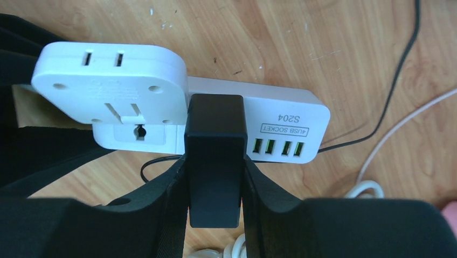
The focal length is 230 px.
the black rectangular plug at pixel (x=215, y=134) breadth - 3 cm
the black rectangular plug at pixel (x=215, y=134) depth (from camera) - 11 cm
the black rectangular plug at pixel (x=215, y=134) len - 8 cm
